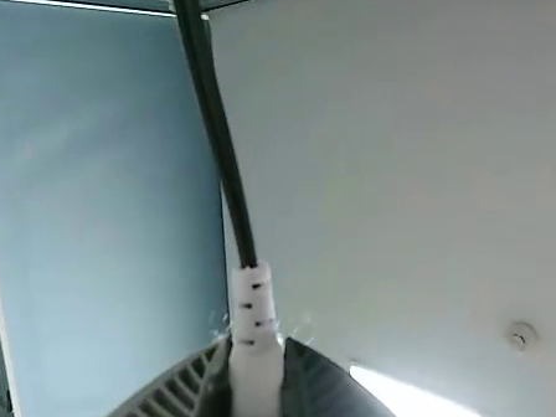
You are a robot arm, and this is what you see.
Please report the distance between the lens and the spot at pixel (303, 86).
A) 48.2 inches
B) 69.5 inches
A
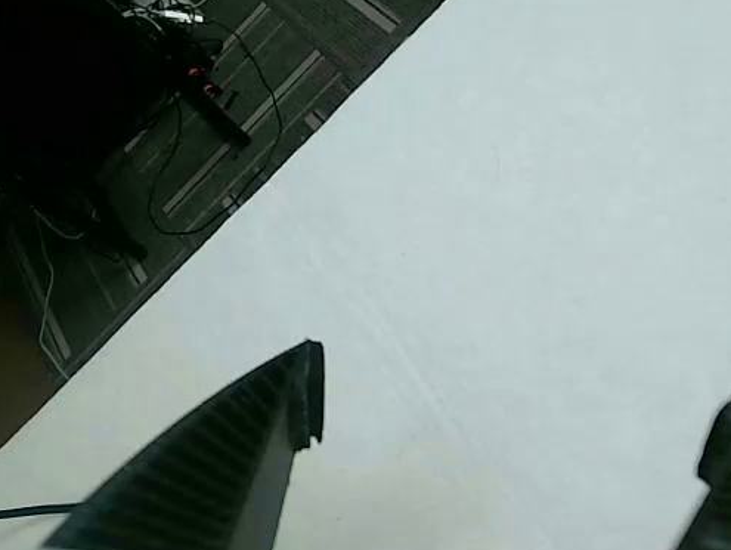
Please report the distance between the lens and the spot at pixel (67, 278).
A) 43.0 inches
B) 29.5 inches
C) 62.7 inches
C
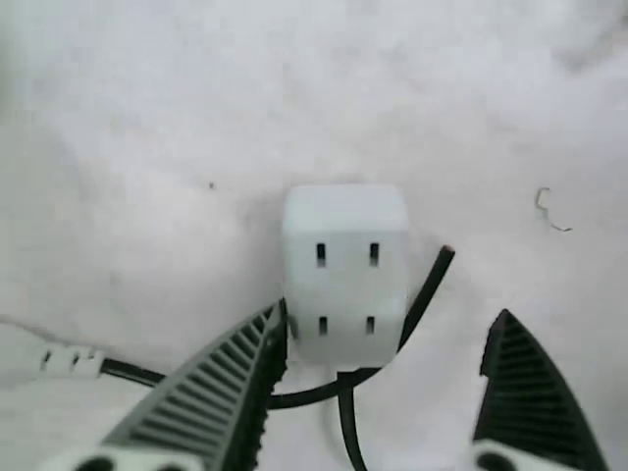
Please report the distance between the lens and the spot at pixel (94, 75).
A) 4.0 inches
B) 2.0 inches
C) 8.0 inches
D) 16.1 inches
A
